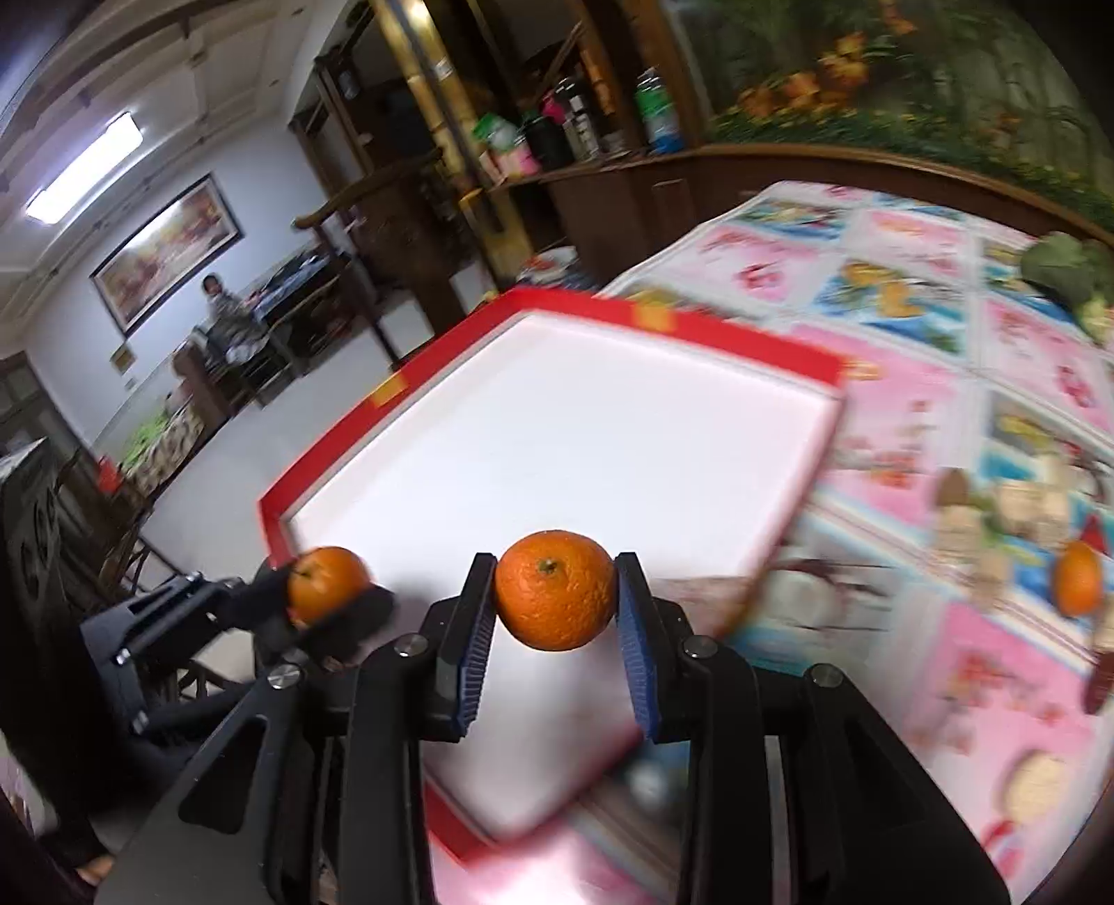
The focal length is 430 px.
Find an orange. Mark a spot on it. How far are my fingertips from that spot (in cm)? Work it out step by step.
Where the fingertips would meet: pixel (556, 577), depth ≈ 12.9 cm
Orange: pixel (555, 583), depth ≈ 10.1 cm
Forward = object depth - fingertip depth = 10.1 - 12.9 = -2.8 cm
Right of the fingertips ≈ 0.0 cm
Down from the fingertips ≈ -0.7 cm
Total distance = √(forward² + right² + down²) = √((-2.8)² + 0.0² + (-0.7)²) = 2.9 cm
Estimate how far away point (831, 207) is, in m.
0.366
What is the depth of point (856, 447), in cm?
16.8
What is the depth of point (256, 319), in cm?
275.9
